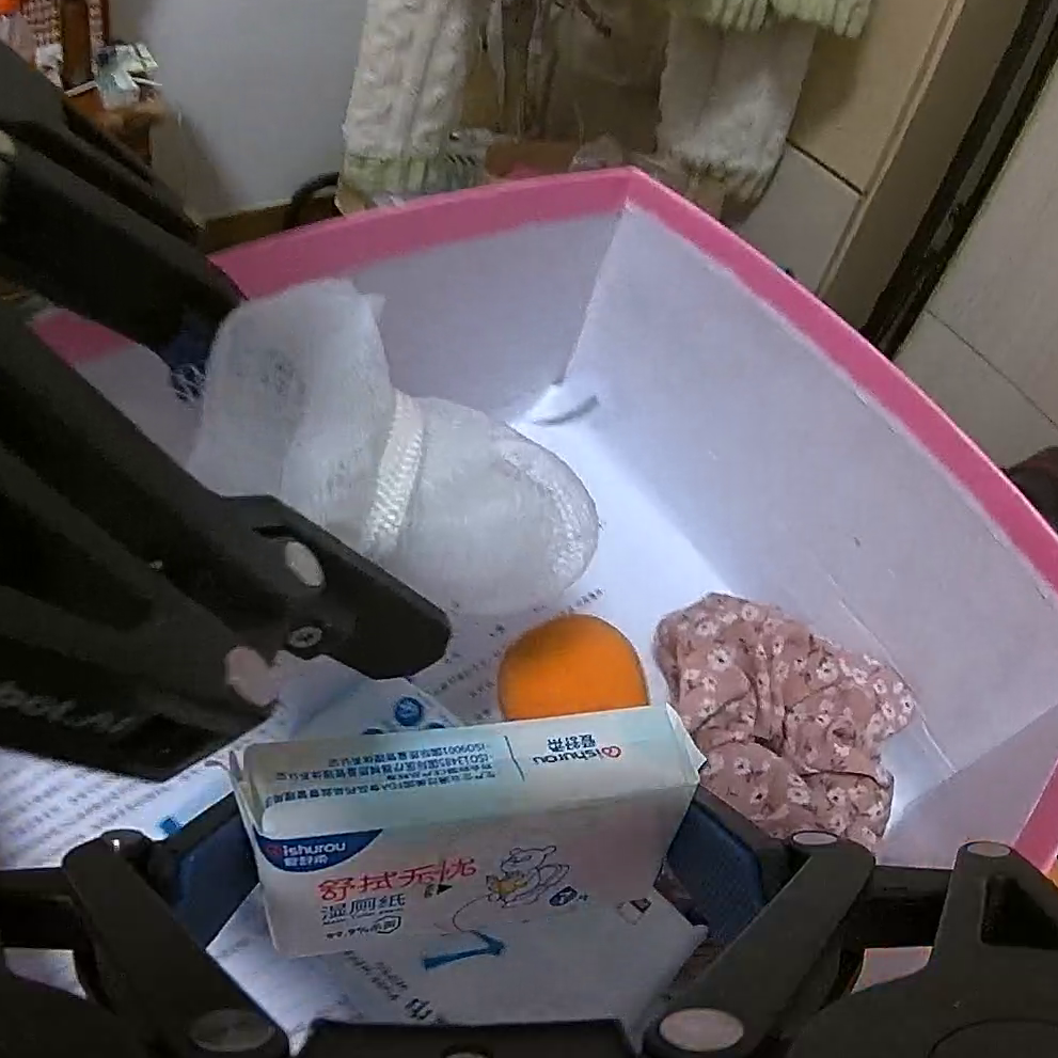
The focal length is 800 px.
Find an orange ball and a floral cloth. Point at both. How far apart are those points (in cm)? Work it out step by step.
Orange ball: at (570, 678), depth ≈ 20.9 cm
Floral cloth: at (787, 715), depth ≈ 21.0 cm
Gap across the image ≈ 6.4 cm
Depth gap = 21.0 - 20.9 = 0.1 cm
Straight-line distance = sqrt(gap across the image^2 + depth gap^2) = sqrt(6.4^2 + 0.1^2) = 6.4 cm
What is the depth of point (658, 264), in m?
0.231
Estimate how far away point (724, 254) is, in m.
0.210
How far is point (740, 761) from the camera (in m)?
0.204
